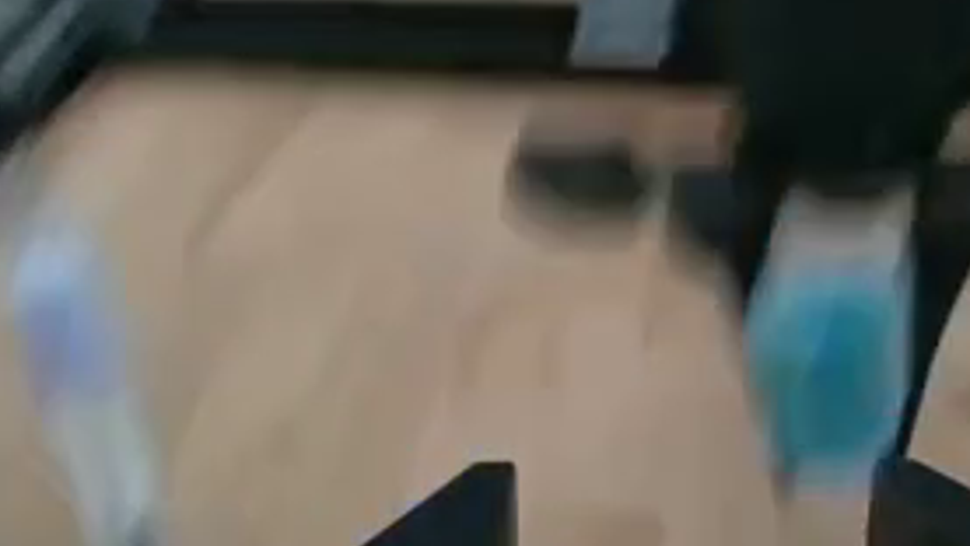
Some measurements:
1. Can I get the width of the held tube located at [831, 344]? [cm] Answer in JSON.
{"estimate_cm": 4.2}
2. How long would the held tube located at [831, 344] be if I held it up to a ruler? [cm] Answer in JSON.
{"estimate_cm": 7.6}
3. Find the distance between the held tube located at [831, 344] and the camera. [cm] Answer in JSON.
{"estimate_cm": 28.3}
